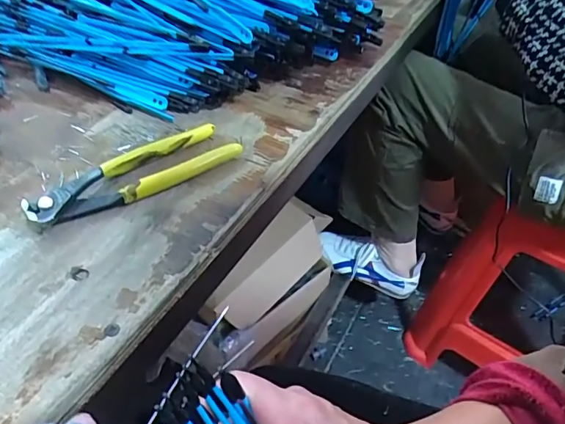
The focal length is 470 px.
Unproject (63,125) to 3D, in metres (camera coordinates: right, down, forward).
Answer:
(-0.198, -0.078, 0.429)

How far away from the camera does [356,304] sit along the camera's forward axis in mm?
1281

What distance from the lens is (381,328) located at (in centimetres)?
122.6

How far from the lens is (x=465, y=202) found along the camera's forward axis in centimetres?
118.9

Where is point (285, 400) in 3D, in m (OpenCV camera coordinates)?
(0.001, 0.091, 0.228)

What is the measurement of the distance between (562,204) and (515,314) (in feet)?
2.325

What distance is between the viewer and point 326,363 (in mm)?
1129

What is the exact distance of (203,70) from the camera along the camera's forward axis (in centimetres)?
43.4

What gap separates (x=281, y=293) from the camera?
0.999m

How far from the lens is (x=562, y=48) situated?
54.0 cm

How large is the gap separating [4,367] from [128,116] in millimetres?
257

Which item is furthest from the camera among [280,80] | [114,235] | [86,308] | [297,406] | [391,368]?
[391,368]

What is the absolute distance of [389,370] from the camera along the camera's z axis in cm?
113.4

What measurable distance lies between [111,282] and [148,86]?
0.729ft

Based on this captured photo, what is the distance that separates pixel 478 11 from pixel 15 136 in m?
0.683

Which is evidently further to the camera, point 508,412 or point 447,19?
point 447,19

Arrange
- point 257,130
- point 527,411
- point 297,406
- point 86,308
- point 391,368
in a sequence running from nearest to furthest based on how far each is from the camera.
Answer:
point 297,406 → point 527,411 → point 86,308 → point 257,130 → point 391,368

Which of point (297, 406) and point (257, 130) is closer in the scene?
point (297, 406)

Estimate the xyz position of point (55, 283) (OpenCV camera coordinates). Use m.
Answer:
(-0.143, 0.045, 0.297)

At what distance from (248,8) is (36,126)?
0.220 m

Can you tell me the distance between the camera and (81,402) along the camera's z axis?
250 mm

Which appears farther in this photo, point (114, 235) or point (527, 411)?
point (114, 235)

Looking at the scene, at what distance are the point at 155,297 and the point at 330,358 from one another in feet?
3.011
